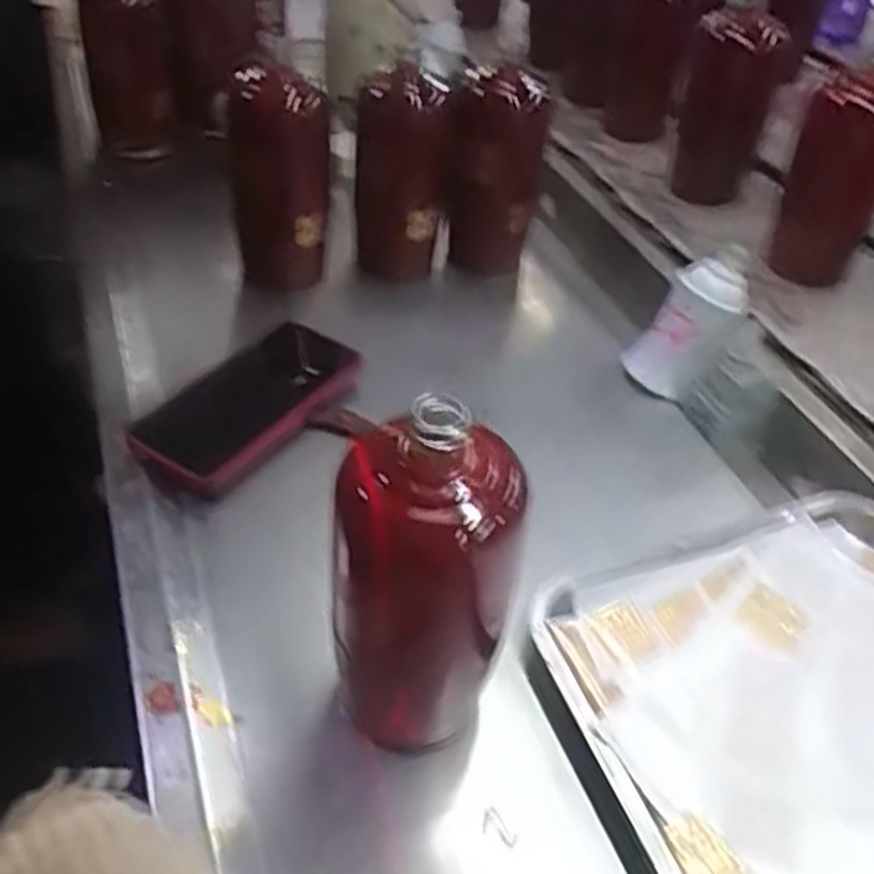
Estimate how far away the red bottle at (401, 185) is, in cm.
75.4
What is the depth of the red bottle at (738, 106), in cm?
84.4
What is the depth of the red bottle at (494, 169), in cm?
77.7
